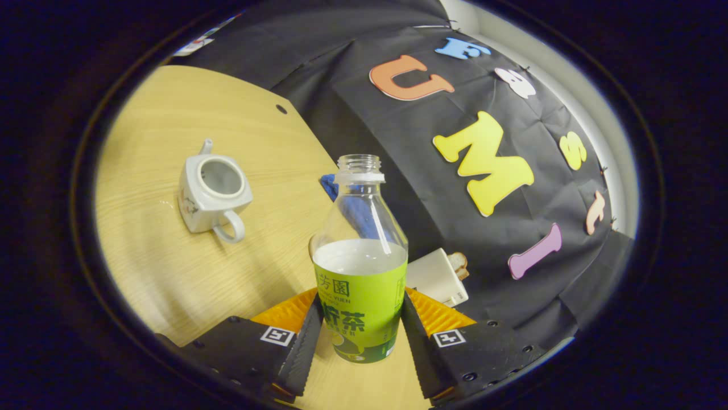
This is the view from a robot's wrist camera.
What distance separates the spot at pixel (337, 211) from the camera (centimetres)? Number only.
11.3
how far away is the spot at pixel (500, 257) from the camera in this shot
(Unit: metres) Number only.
0.523
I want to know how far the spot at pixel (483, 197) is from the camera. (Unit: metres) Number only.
0.544
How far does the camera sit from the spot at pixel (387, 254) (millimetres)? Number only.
101
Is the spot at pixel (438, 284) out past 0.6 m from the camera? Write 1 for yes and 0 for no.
0
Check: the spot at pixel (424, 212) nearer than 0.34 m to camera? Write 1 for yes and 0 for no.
0
